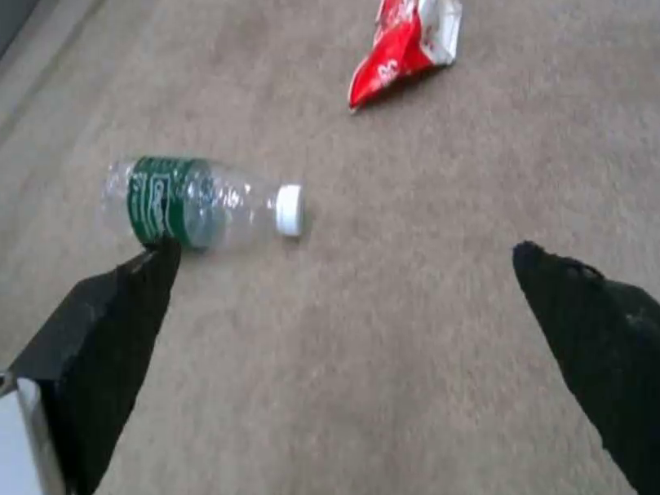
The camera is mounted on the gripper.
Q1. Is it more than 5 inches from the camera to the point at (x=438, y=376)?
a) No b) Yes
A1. b)

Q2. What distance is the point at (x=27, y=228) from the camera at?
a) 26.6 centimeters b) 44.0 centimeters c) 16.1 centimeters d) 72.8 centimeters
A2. b)

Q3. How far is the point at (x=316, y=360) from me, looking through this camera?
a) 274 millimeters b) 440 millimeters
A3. a)

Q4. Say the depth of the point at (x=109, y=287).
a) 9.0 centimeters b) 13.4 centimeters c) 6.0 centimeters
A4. a)

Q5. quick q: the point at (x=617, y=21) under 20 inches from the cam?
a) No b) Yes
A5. b)

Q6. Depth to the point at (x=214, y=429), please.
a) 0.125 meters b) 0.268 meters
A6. b)

